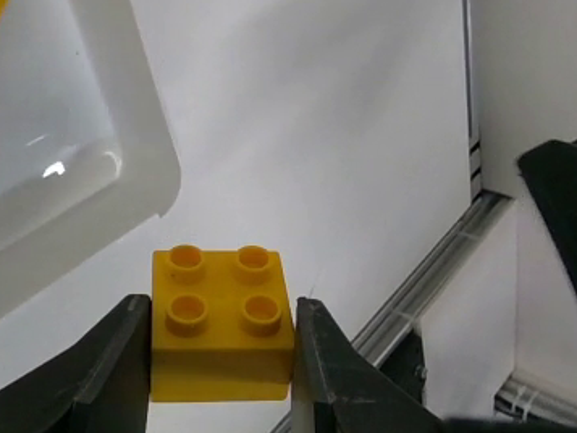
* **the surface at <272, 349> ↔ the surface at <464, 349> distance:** 0.577 metres
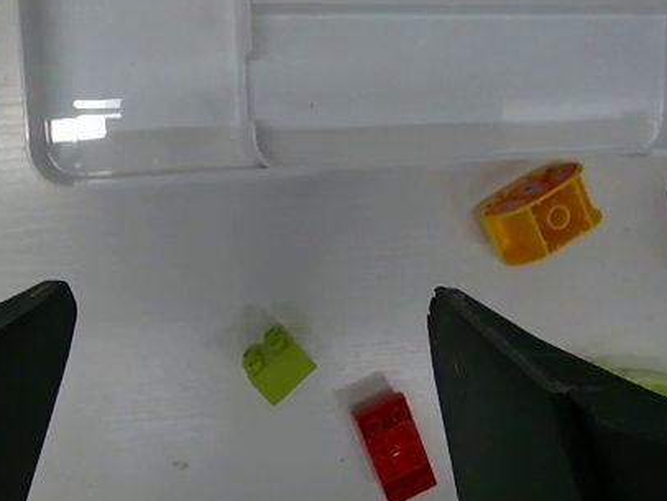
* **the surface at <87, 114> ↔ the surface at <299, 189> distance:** 0.118 metres
